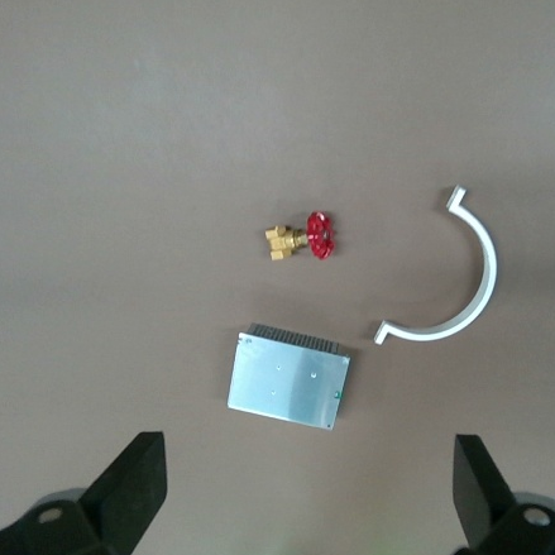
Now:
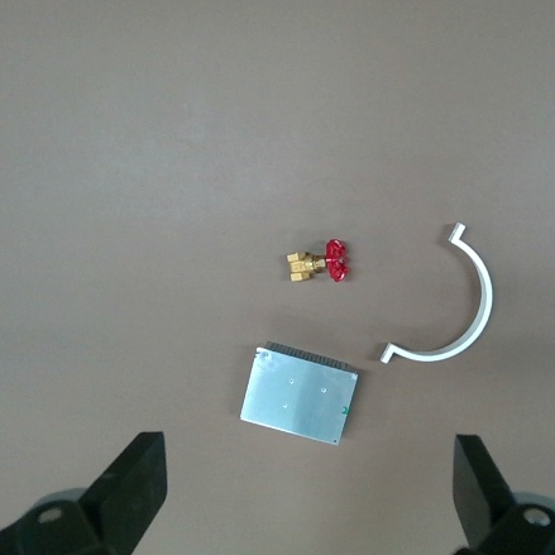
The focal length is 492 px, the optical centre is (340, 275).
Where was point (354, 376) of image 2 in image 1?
[346, 359]
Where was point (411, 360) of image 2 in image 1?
[407, 340]
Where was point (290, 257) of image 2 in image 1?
[268, 233]
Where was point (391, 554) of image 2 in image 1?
[393, 527]
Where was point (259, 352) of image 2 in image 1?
[242, 338]
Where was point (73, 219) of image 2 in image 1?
[27, 199]
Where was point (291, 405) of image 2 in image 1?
[280, 391]
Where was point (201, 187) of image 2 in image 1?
[164, 157]
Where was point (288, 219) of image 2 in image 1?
[265, 189]
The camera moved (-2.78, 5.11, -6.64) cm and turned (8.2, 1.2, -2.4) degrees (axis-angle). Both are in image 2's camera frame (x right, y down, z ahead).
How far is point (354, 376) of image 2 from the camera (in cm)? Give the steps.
Same point in image 1: (346, 359)
Lens distortion: small
Corrected for the turn = (346, 359) rotated by (-8.2, -1.2, 2.4) degrees = (331, 434)
Parallax in y = 434 - 376 = 58 px
Pixels from centre = 434 - 275 = 159 px
Depth = (focal length × move down - pixels from centre × move ahead) / parallax = (492 × 5.11 - 159 × (-6.64)) / 58 = (2514.12 - (-1055.76)) / 58 = 3569.88 / 58 = 61.5 cm
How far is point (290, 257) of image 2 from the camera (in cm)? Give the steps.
Same point in image 1: (268, 233)
Lens distortion: small
Corrected for the turn = (268, 233) rotated by (-8.2, -1.2, 2.4) degrees = (258, 300)
Parallax in y = 300 - 257 = 43 px
Pixels from centre = 300 - 275 = 25 px
Depth = (focal length × move down - pixels from centre × move ahead) / parallax = (492 × 5.11 - 25 × (-6.64)) / 43 = (2514.12 - (-166)) / 43 = 2680.12 / 43 = 62.3 cm
